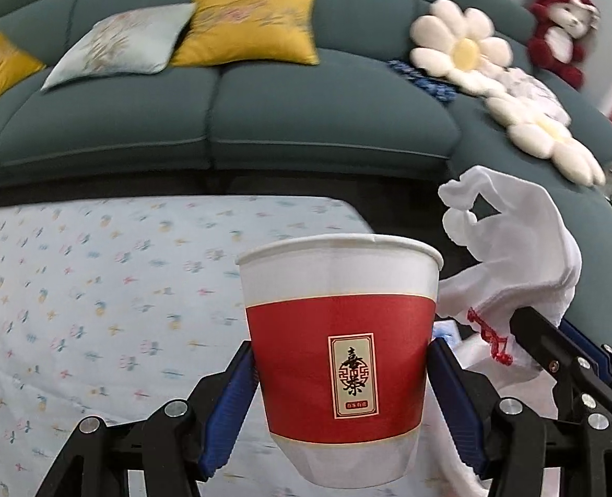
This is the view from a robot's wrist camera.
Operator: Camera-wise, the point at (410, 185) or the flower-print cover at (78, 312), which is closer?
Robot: the flower-print cover at (78, 312)
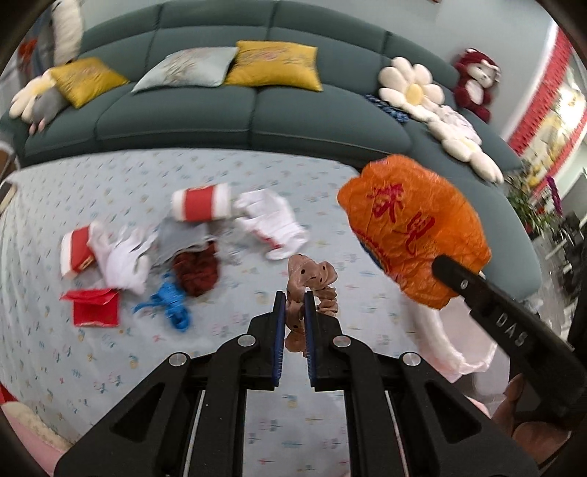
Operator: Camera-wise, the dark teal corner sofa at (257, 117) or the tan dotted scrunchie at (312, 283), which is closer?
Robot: the tan dotted scrunchie
